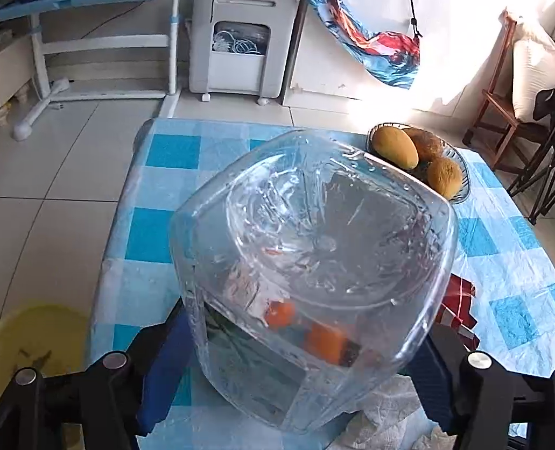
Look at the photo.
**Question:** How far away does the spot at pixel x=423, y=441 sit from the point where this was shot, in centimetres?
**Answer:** 18.5 centimetres

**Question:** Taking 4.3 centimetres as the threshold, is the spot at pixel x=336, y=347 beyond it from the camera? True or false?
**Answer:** True

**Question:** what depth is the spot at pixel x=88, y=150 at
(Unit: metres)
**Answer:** 0.954 metres

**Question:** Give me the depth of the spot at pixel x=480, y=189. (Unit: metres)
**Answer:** 0.399 metres

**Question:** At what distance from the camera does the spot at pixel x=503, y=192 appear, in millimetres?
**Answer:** 405 millimetres

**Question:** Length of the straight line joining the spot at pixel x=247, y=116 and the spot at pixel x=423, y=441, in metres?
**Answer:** 1.183 metres

